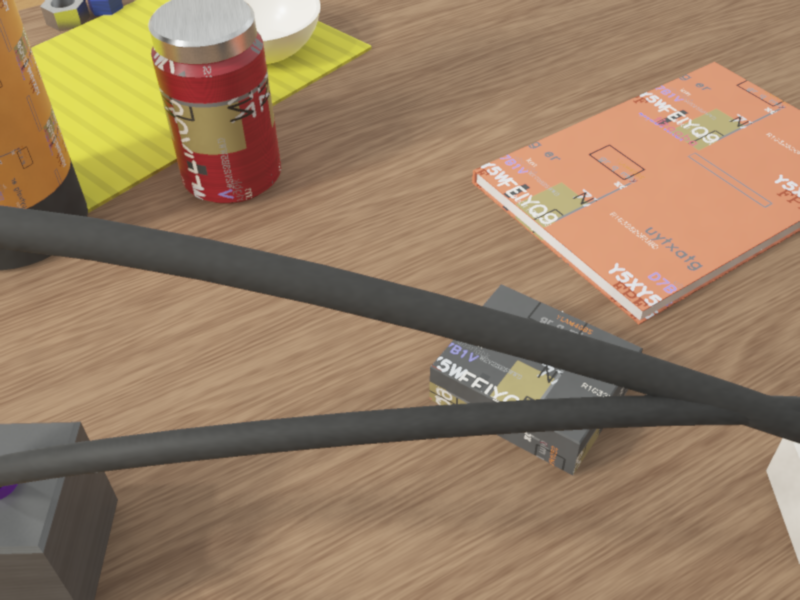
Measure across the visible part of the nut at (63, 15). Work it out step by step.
Actual size ≈ 3.7 cm
Opposite edges: (43, 15), (89, 15)
Size in pixels = 89 - 43 = 46 px
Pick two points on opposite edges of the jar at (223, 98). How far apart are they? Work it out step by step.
Actual size ≈ 6.4 cm
Opposite edges: (164, 107), (270, 91)
Size in pixels = √((270 - 164)² + (107 - 91)²) = 107 px
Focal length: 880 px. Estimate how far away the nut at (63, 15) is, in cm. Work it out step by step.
Distance from the camera = focal length × actual size / size in pixels = 880 × 3.7 / 46 = 70.8 cm
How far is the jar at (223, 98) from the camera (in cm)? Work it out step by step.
Distance from the camera = focal length × actual size / size in pixels = 880 × 6.4 / 107 = 52.6 cm
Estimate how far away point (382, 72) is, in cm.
68.7
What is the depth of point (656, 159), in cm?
58.5
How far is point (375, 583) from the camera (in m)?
0.394
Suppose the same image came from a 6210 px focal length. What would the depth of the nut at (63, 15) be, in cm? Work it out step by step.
Distance from the camera = focal length × actual size / size in pixels = 6210 × 3.7 / 46 = 499.5 cm
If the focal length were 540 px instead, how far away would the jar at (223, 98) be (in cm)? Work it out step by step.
Distance from the camera = focal length × actual size / size in pixels = 540 × 6.4 / 107 = 32.3 cm
